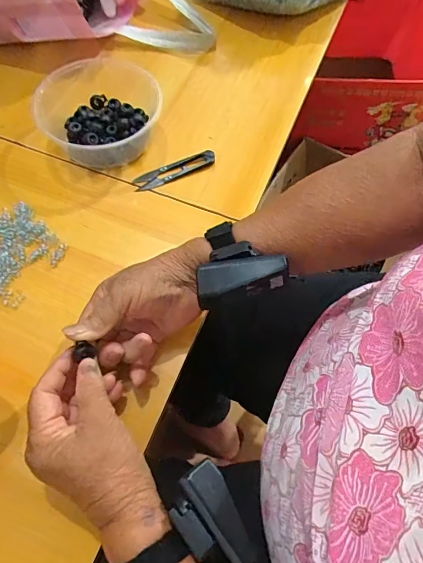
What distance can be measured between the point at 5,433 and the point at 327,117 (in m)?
0.810

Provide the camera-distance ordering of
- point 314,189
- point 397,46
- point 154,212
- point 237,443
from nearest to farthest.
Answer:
1. point 314,189
2. point 154,212
3. point 237,443
4. point 397,46

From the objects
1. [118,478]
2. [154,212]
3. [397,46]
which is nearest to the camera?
[118,478]

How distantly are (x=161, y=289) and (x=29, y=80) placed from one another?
1.297 feet

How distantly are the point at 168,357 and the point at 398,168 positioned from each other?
25.2 cm

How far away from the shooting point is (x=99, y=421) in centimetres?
29.5

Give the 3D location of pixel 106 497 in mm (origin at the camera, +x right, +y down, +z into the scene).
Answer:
(-71, 146, 270)

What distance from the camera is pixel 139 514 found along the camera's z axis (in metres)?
0.266

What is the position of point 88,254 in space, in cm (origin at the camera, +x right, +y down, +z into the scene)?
(-13.3, -2.9, 43.2)

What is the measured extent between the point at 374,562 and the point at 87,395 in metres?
0.214

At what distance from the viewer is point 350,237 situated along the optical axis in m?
0.299

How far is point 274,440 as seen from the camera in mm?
328

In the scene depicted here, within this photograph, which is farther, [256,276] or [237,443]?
[237,443]

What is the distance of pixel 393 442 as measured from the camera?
207 millimetres

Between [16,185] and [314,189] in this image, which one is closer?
[314,189]

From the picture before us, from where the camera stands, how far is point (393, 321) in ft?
0.737

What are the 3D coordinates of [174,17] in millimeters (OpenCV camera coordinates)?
(-55, -395, 598)

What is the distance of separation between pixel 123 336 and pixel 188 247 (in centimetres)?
10.1

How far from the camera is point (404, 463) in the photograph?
198 millimetres

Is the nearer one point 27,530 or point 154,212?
point 27,530

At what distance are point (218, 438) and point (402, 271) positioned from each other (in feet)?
1.980

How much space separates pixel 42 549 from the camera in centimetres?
31.8

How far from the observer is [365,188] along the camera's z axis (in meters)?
0.290
